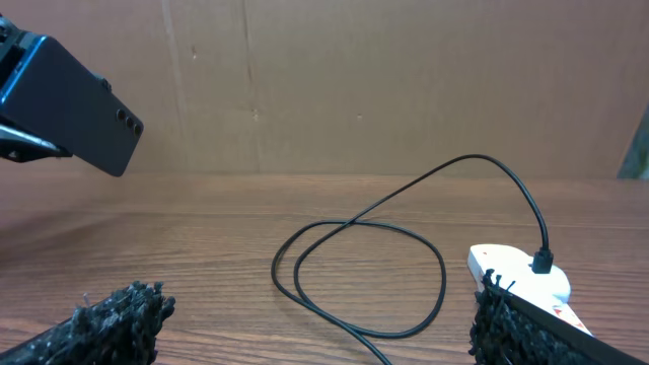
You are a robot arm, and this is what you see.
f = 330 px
Q1. how far do I still have to push forward to be even with the small black plug at pixel column 542, row 264
(in m) Number only.
A1. 0.160

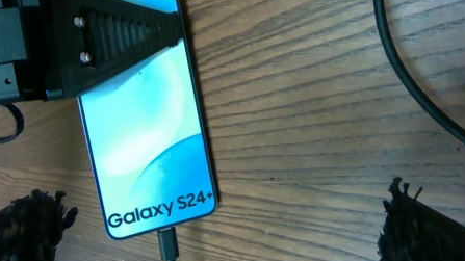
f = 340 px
Q2. how far do I still have to push forward to be even with the phone at pixel column 141, row 113
(in m) Number only.
A2. 0.131

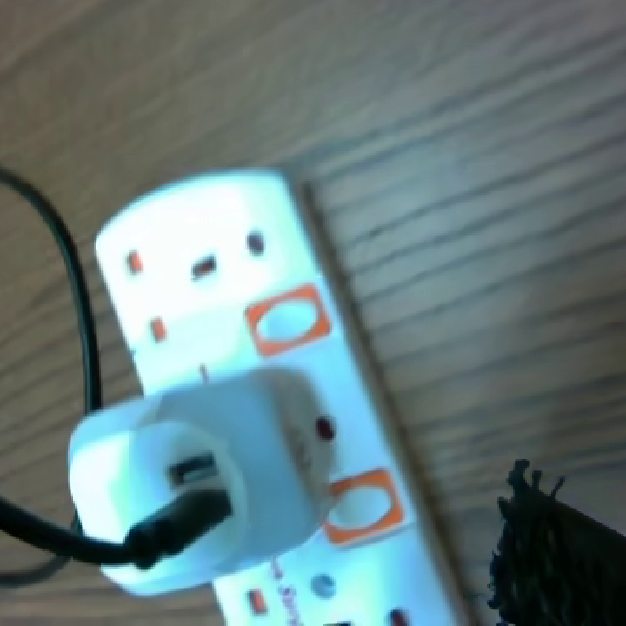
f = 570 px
Q3. how far do I still have to push forward to be even with the white adapter at pixel column 223, row 435
(in m) Number only.
A3. 0.035

